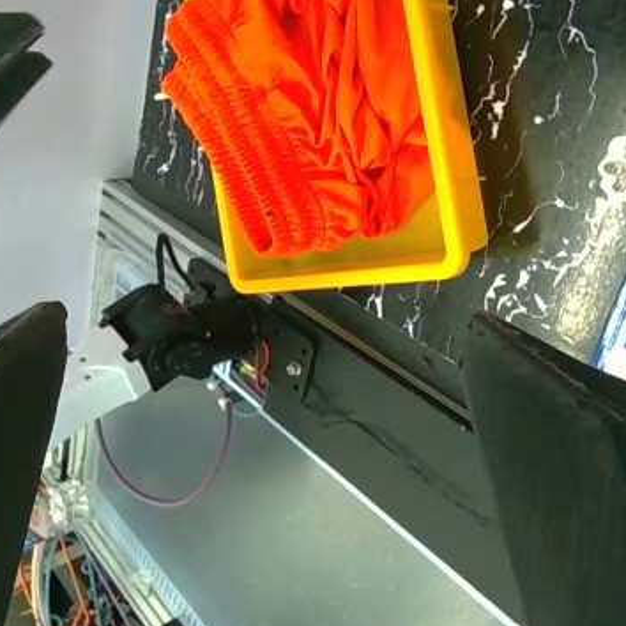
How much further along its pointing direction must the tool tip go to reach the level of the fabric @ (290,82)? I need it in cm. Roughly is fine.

32

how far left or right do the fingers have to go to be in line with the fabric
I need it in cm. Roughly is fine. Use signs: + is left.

-2

